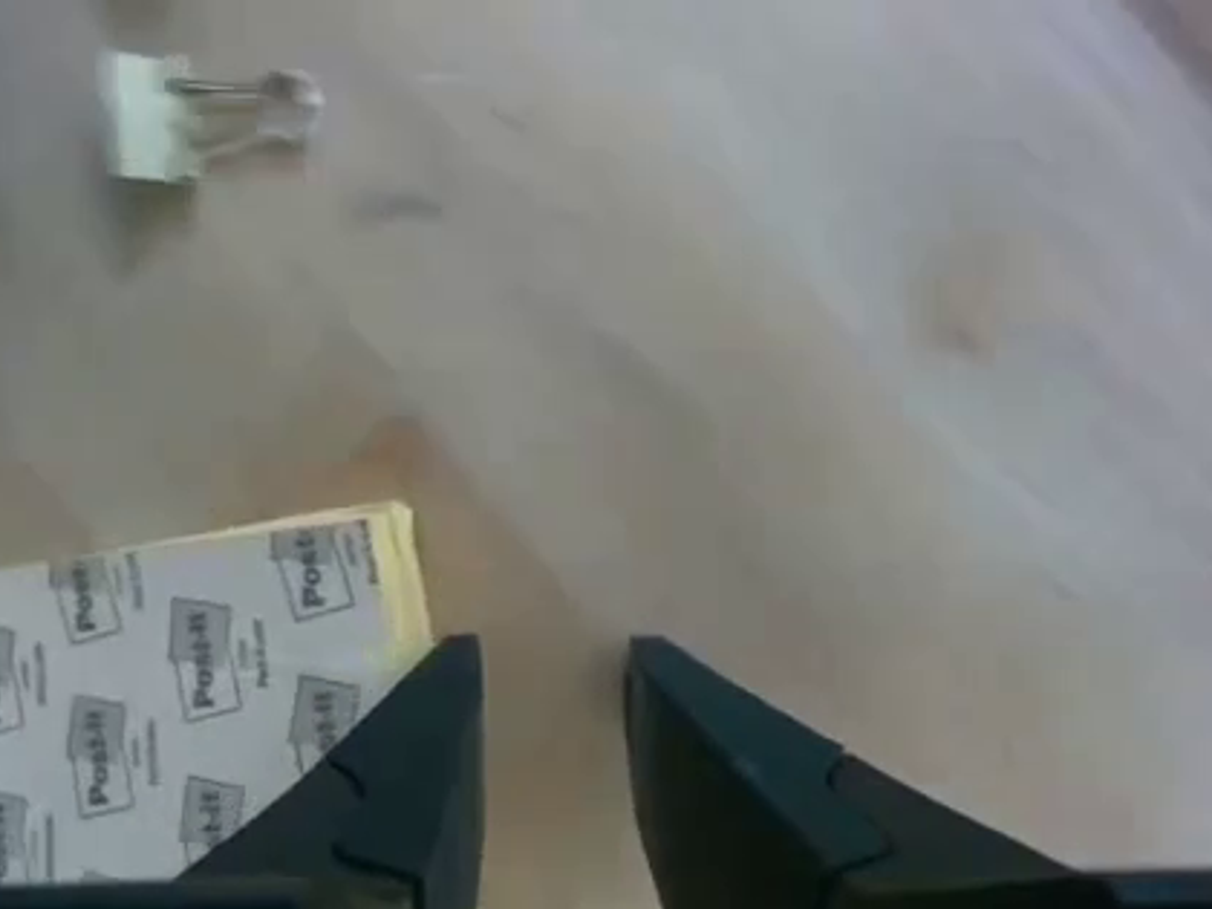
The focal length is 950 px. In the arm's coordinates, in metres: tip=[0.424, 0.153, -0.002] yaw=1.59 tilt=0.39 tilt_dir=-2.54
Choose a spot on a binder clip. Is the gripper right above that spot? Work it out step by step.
Binder clip: at (171, 111)
Going straight down, the gripper lands at: (579, 668)
Offset right in the picture ≈ -0.053 m
Offset up in the picture ≈ 0.070 m
Picture right, in the arm's axes = (cos(yaw), sin(yaw)) = (cos(1.59), sin(1.59)) = (-0.019, 1.000)
Picture up, in the arm's axes = (-sin(yaw), cos(yaw)) = (-1.000, -0.019)
Move = offset right × picture right + offset up × picture up = -0.053 × (-0.019, 1.000) + 0.070 × (-1.000, -0.019) = (-0.069, -0.054) m
New position = tip + move = (0.424, 0.153) + (-0.069, -0.054) = (0.355, 0.099) m
Distance to move = √((-0.069)² + (-0.054)²) = 0.088 m
Lined up (within 0.02 m)? 0.088 ≥ 0.02, so no
